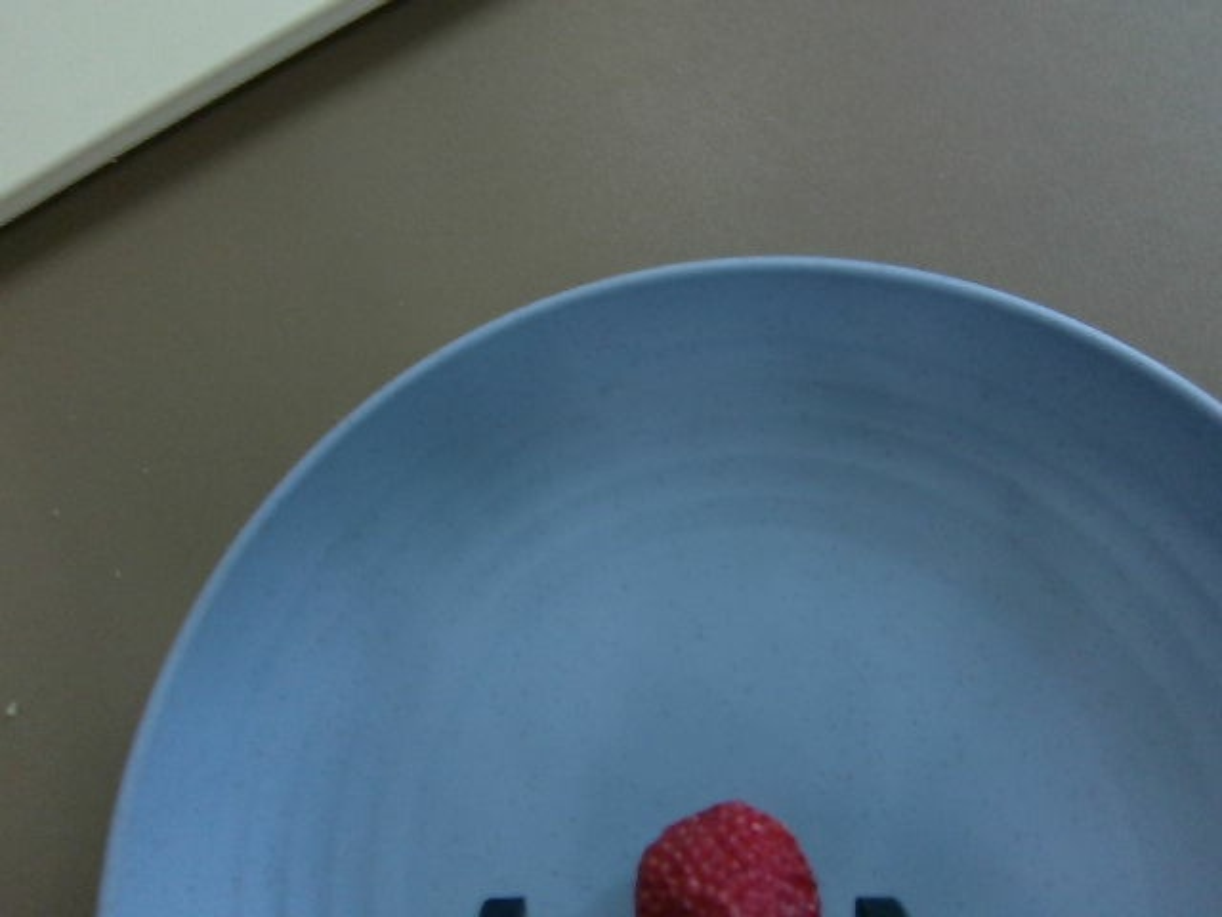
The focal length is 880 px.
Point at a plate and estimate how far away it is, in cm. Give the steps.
Position in the image: (842, 545)
Endpoints: (661, 270), (661, 826)
Size in pixels = 826 - 270 = 556 px
True size ~ 10.3 cm
Depth = focal length * true size / size in pixels = 880 * 10.3 / 556 = 16.3 cm
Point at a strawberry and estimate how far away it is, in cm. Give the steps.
Position in the image: (728, 860)
Endpoints: (642, 858), (804, 858)
Size in pixels = 804 - 642 = 162 px
True size ~ 2.5 cm
Depth = focal length * true size / size in pixels = 880 * 2.5 / 162 = 13.6 cm
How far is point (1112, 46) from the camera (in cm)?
19.6
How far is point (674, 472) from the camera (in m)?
0.178
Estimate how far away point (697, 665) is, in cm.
16.9
